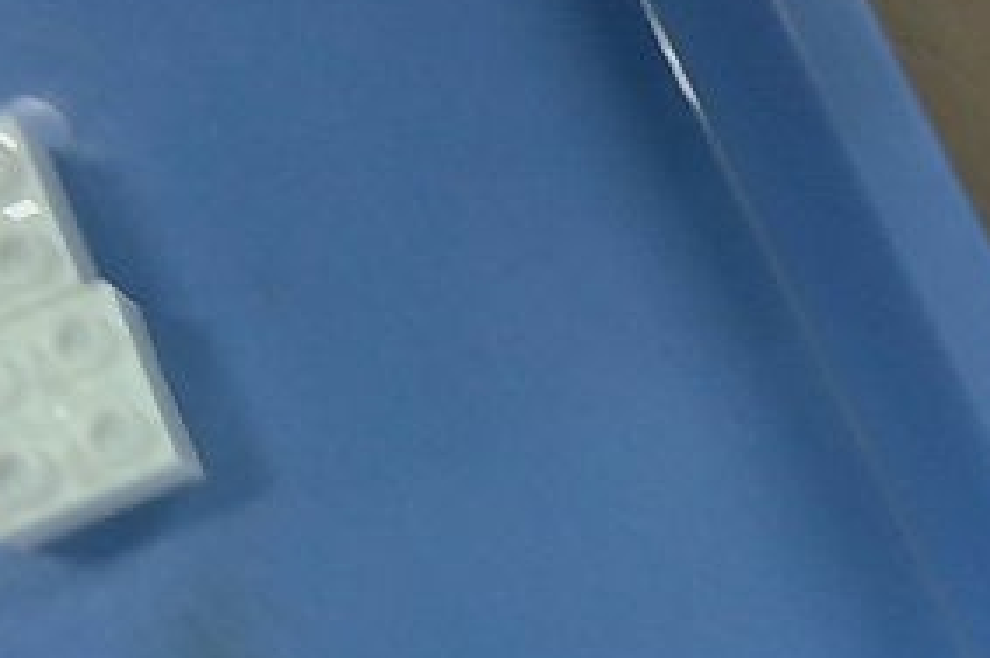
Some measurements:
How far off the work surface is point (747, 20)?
2.0 cm.
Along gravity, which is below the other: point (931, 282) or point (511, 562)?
Point (511, 562).
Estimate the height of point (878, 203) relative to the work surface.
2.8 cm.
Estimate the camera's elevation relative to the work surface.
26.9 cm.
